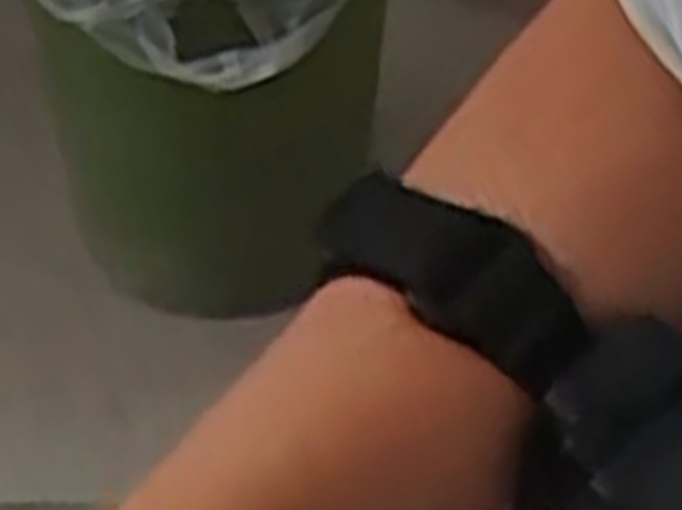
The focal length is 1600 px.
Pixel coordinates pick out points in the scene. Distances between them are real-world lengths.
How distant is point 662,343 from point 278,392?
0.254ft

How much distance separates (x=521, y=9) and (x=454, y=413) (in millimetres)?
1257

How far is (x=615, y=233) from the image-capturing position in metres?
0.331

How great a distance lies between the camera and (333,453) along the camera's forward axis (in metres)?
0.299

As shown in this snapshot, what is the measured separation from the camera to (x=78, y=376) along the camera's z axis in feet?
3.558

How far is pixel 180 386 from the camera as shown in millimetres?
1102

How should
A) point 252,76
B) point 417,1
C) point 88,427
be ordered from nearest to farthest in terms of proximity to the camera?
point 252,76, point 88,427, point 417,1

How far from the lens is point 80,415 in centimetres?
106.6

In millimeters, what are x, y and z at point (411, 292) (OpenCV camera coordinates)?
(14, 8, 321)

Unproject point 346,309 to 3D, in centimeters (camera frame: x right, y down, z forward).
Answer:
(0.1, 1.1, 32.9)

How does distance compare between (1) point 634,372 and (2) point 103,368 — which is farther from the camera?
(2) point 103,368

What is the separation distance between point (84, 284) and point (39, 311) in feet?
0.130

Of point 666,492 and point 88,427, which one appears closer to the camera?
point 666,492

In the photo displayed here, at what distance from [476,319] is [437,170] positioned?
0.039 m

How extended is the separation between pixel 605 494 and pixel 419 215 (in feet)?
0.228

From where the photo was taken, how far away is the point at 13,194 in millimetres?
1521

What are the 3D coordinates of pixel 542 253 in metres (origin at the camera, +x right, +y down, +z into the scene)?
(0.041, 0.000, 0.329)

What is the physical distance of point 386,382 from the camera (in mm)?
308

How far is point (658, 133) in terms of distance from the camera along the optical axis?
34.2 cm

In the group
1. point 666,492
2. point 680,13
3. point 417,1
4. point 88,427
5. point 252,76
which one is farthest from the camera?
point 417,1

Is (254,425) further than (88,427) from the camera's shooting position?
No

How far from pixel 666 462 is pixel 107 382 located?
82.2 cm

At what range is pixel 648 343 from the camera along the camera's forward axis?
32.1 cm
